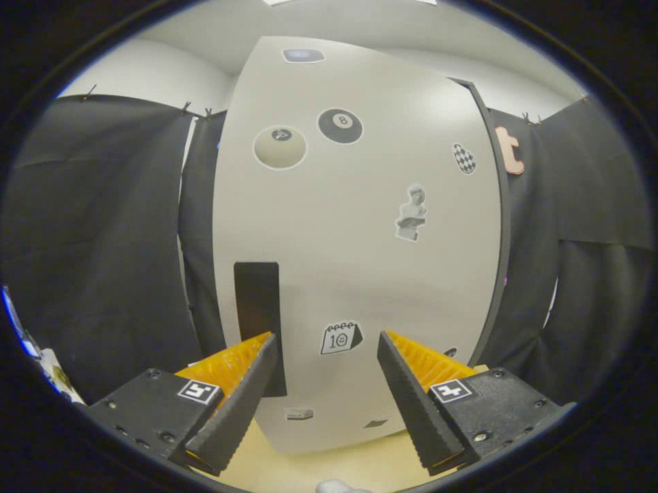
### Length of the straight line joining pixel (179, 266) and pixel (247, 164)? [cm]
around 111.6 centimeters

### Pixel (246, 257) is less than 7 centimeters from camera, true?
no

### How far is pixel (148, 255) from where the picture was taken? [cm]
around 82.7 centimeters

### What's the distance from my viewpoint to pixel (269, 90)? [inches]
around 5.5 inches

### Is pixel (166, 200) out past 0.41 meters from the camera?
yes

